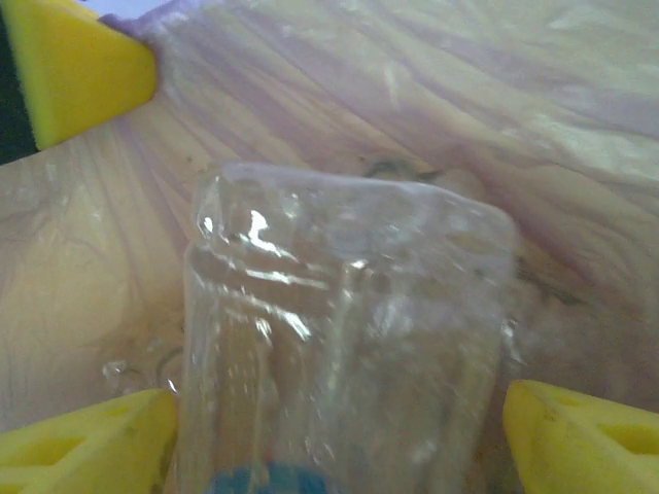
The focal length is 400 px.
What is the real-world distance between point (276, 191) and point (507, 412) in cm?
7.5

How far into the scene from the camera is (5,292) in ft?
0.448

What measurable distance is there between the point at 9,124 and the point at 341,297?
0.302ft

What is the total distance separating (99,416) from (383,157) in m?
0.097

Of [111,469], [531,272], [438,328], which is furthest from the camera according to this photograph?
[531,272]

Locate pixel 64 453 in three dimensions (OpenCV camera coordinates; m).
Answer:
(-0.048, 0.037, 0.071)

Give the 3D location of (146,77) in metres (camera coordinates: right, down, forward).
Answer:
(-0.059, -0.054, 0.126)

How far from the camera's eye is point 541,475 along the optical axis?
0.257ft

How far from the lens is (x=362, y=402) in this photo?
3.37 inches

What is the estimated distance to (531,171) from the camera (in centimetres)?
11.0

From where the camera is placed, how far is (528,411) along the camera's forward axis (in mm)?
82

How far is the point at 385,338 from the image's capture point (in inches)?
3.43

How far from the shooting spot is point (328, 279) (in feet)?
0.292

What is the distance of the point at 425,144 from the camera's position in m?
0.119

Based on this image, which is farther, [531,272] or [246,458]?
[531,272]

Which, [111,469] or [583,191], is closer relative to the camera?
[111,469]

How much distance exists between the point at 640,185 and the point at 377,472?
0.094 metres
